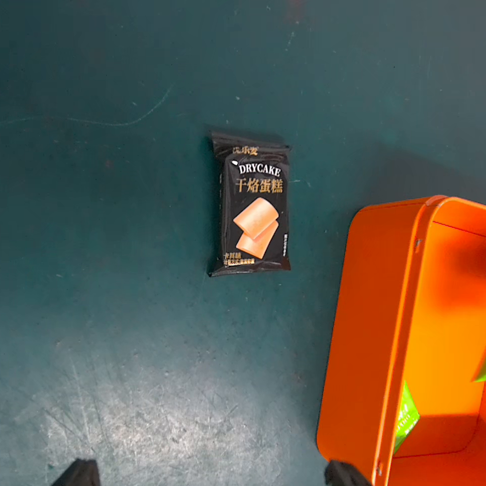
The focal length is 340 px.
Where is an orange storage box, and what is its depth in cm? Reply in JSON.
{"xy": [444, 258], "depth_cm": 27.2}
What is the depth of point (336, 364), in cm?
23.7
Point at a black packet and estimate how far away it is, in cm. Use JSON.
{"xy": [253, 180], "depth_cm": 19.2}
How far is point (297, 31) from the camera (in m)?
0.209
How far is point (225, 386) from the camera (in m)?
0.216
